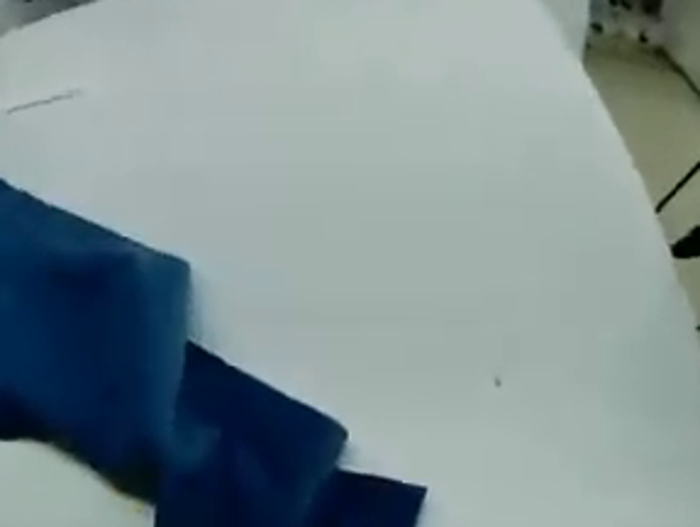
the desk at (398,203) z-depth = 24.9 cm
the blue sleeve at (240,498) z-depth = 14.4 cm
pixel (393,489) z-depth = 14.4 cm
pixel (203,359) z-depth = 18.3 cm
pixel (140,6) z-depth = 71.5 cm
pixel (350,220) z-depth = 24.2 cm
